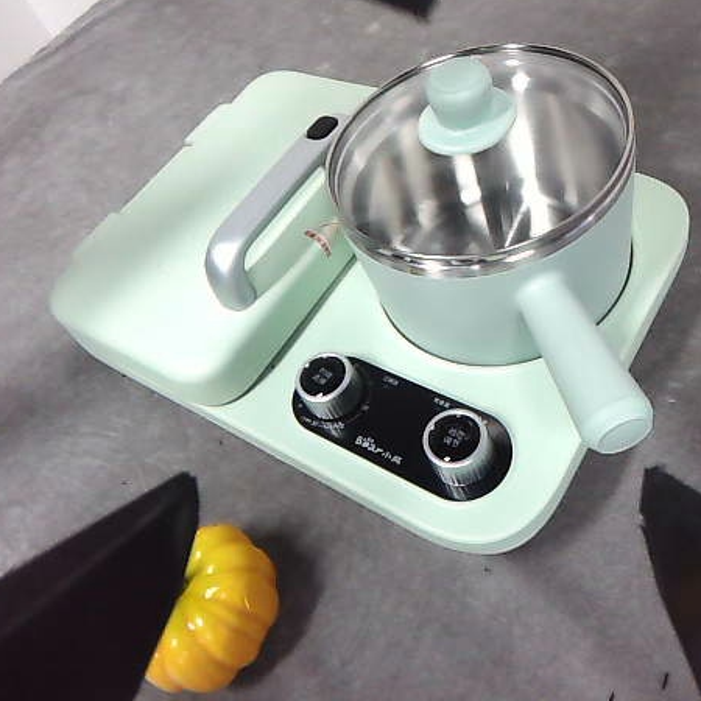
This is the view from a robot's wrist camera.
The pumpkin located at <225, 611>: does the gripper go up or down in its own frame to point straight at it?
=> down
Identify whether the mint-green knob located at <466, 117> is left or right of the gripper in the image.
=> right
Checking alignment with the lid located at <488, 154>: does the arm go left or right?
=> right
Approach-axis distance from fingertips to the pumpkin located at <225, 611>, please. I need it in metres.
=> 0.169
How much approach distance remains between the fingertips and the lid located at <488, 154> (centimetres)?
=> 25.1
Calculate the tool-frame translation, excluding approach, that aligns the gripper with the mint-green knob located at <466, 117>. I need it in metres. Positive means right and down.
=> [0.022, -0.044]
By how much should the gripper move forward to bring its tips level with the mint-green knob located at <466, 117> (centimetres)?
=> 23.8
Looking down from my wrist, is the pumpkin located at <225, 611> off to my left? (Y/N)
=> Y
